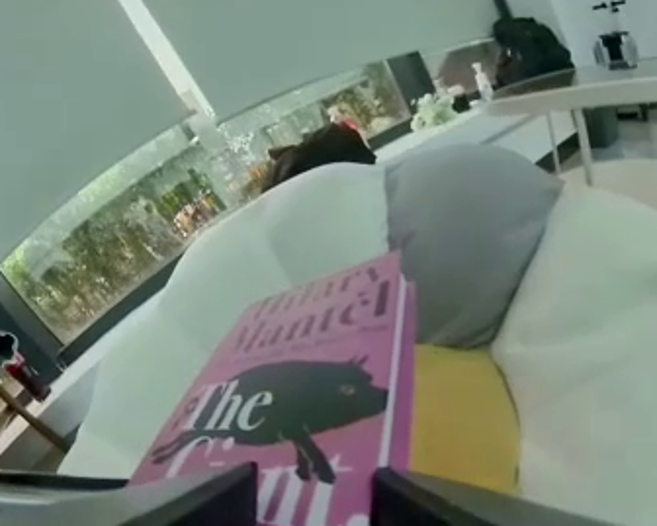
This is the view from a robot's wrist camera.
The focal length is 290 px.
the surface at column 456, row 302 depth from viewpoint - 36.2 cm
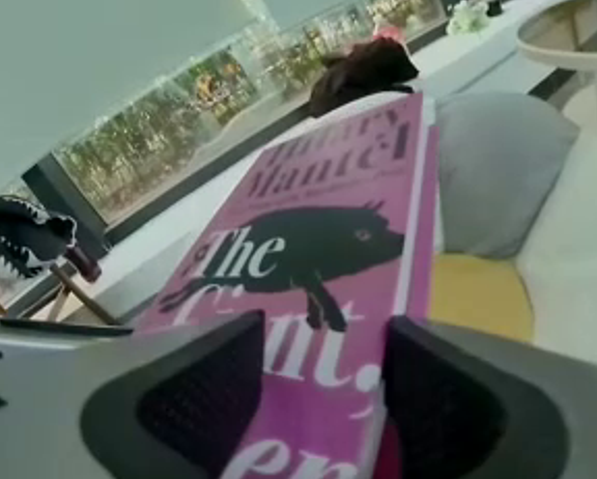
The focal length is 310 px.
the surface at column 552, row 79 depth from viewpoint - 92.9 cm
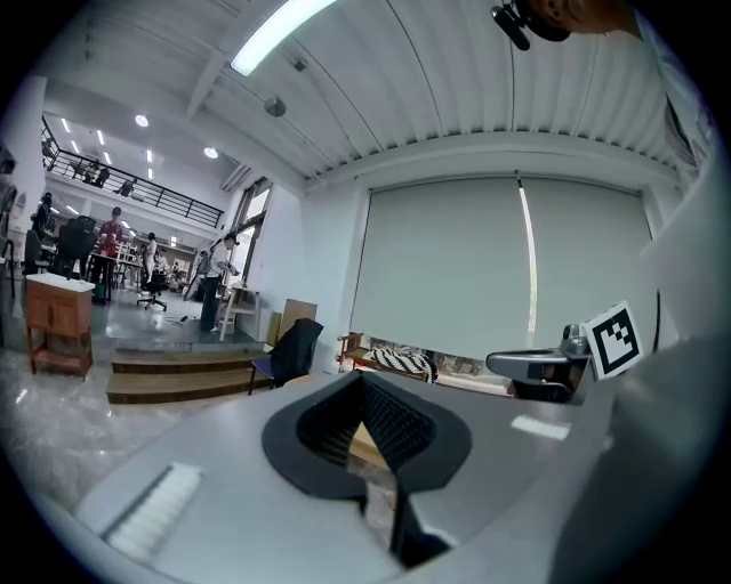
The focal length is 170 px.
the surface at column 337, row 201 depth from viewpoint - 214.7 cm
